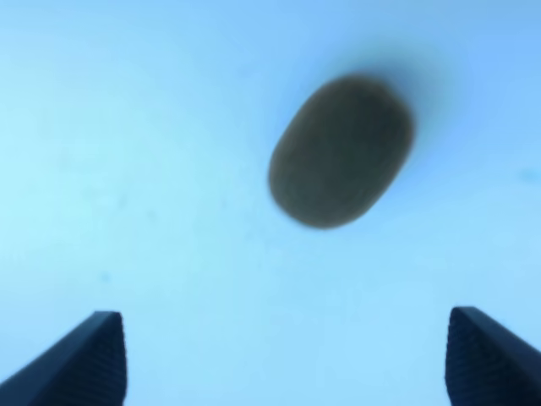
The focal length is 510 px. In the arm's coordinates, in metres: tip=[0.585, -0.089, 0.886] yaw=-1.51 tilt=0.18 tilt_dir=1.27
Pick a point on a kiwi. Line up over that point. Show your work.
Kiwi: at (343, 150)
Where the gripper would land: (321, 194)
Offset right in the picture: about 0.009 m
Offset up in the picture: about 0.019 m
Picture right, in the arm's axes = (cos(yaw), sin(yaw)) = (cos(-1.51), sin(-1.51)) = (0.061, -0.998)
Picture up, in the arm's axes = (-sin(yaw), cos(yaw)) = (0.998, 0.061)
Move = offset right * picture right + offset up * picture up = 0.009 * (0.061, -0.998) + 0.019 * (0.998, 0.061) = (0.020, -0.008) m
Goal = tip + move = (0.585, -0.089) + (0.020, -0.008) = (0.605, -0.097) m
Distance to move = sqrt(0.020^2 + (-0.008)^2) = 0.022 m
Lined up before moving (within 0.02 m)? 0.022 >= 0.02, so no
